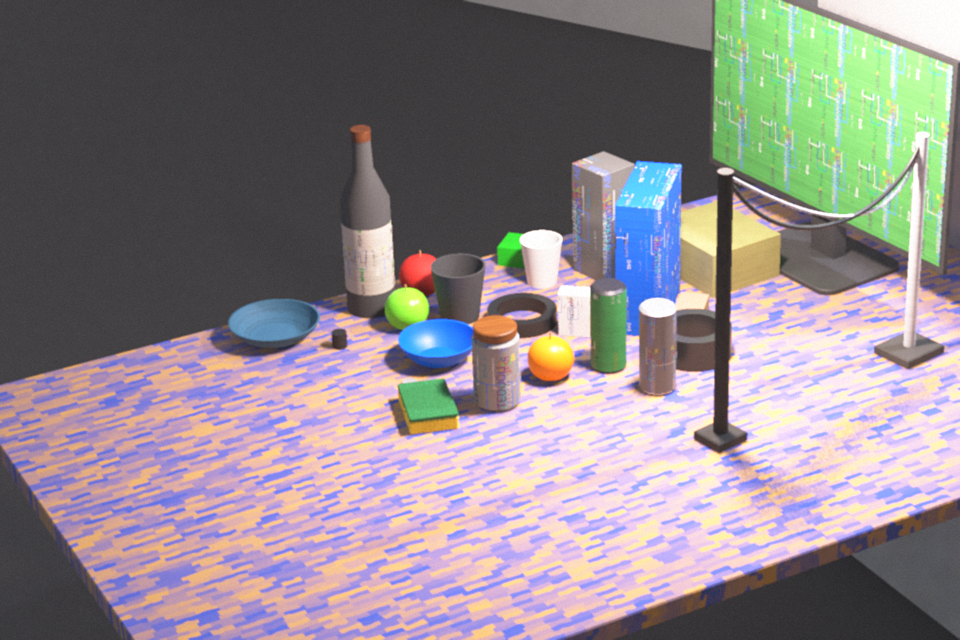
dist the can seen at (608, 325) to the bowl seen at (274, 322)? No need to be exact. -> I get 55 centimetres.
Relative to the camera, is the bottle seen at (366, 233) farther off than pixel (533, 537)? -> yes
How far into the scene is pixel (748, 225), counting from the camera? No need to be exact. -> Approximately 342 centimetres.
Next: the can seen at (608, 325) or pixel (481, 15), which is closer to the camera? -> the can seen at (608, 325)
Give an estimate of the distance between the box seen at (747, 250) and the bottle seen at (366, 233). No need to be exact. -> It comes to 60 centimetres.
Depth reading at the box seen at (747, 250)? No need to be exact. -> Roughly 337 centimetres.
